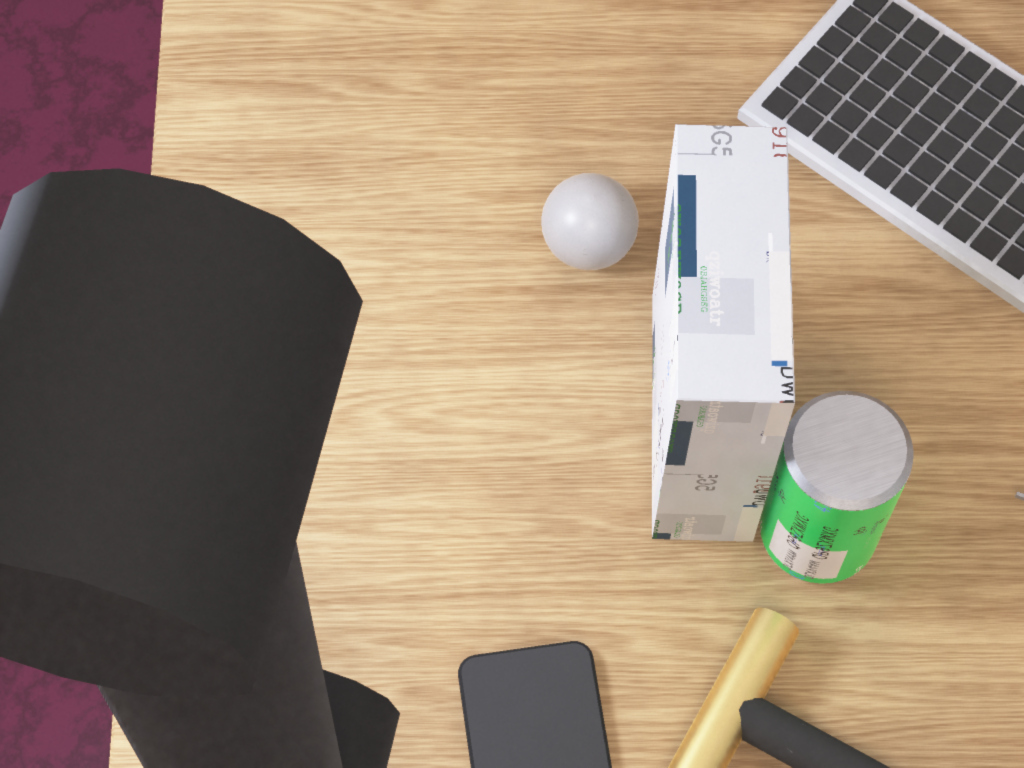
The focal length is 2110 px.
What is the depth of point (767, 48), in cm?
131.2
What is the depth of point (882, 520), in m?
1.093
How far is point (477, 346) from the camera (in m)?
1.228
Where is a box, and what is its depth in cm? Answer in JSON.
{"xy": [721, 332], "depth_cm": 101.6}
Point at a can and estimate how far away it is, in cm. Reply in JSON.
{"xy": [835, 486], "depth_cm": 106.1}
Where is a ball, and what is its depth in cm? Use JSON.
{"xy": [590, 221], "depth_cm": 120.1}
